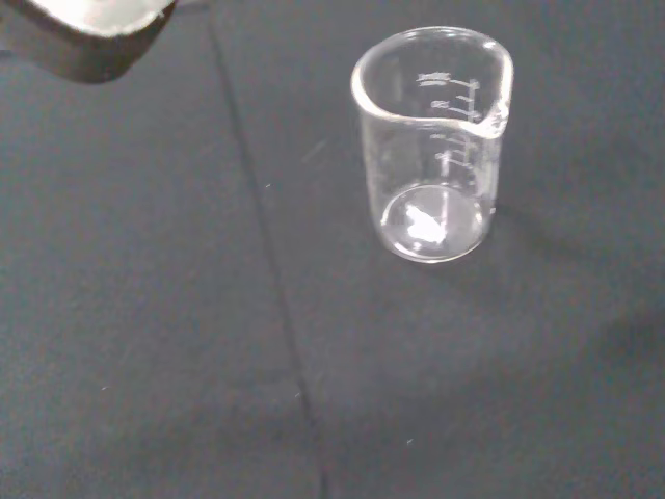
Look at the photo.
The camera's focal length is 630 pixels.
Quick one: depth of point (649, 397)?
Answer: about 11.0 inches
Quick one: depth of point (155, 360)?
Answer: about 12.3 inches
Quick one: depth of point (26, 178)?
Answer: about 15.9 inches
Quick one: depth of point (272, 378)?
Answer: about 11.8 inches
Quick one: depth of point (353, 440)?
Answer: about 10.9 inches
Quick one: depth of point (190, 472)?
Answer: about 10.9 inches
